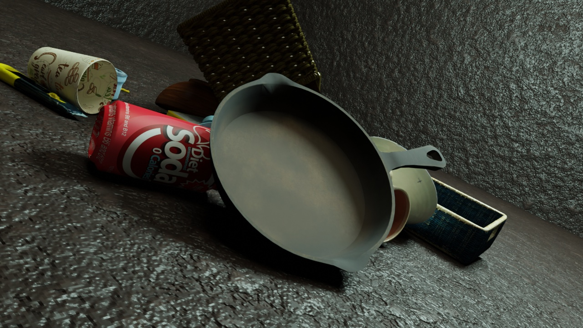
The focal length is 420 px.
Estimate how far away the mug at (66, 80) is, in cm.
62.6
